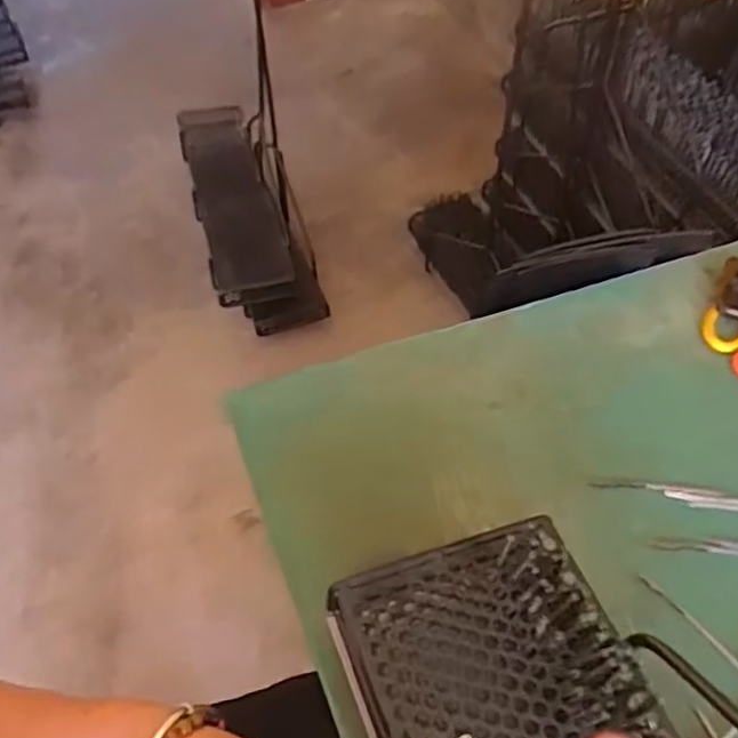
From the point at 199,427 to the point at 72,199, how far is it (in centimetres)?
81.4

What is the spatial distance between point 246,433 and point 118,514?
73.6 cm

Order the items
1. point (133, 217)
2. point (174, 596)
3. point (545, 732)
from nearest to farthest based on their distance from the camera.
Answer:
point (545, 732) → point (174, 596) → point (133, 217)

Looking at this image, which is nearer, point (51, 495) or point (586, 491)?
point (586, 491)

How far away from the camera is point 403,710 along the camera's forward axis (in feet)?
1.180

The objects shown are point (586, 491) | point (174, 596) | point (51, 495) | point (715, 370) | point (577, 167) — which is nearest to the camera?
point (586, 491)

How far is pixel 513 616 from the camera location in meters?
0.390

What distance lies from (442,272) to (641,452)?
1.017 meters

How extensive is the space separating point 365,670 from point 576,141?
1.202 metres

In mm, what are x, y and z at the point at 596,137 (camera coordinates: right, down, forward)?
(426, -430, 1341)

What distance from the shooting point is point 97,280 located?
159.9 centimetres

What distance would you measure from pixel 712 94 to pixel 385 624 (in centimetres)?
104.8

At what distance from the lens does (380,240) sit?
159.5 cm

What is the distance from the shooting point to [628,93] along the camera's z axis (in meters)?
1.163

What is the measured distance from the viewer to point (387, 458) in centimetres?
57.1

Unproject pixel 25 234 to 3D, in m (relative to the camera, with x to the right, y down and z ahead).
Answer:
(-0.855, -0.332, 1.767)

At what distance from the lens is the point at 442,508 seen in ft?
1.793

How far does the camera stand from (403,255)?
1594mm

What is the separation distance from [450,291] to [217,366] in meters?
0.538

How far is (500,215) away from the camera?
5.035ft

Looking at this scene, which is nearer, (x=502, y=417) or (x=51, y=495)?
(x=502, y=417)

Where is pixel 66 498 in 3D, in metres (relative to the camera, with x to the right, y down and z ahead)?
(-0.529, 0.228, 1.224)

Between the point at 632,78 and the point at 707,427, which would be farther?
the point at 632,78
